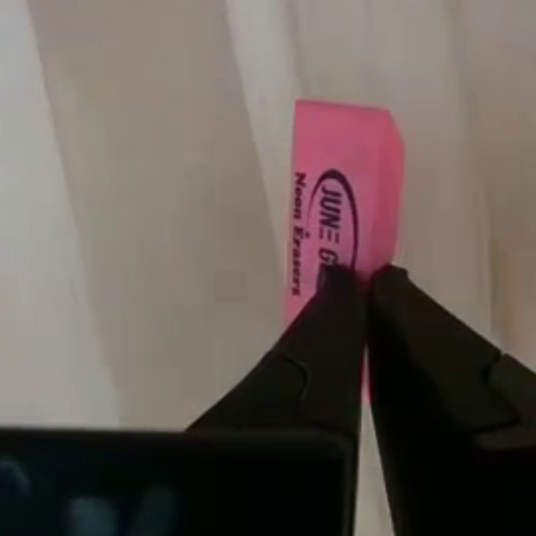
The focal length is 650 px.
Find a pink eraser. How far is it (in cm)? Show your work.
Position in the image: (348, 145)
Opposite edges: (292, 210), (396, 215)
Apparent size = sqrt((396 - 292)^2 + (215 - 210)^2) = 104 px
Physical size ≈ 1.8 cm
Depth = focal length * physical size / apparent size = 650 * 1.8 / 104 = 11.2 cm
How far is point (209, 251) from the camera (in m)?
0.146
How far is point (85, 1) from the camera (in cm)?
14.6
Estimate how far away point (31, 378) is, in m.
0.161
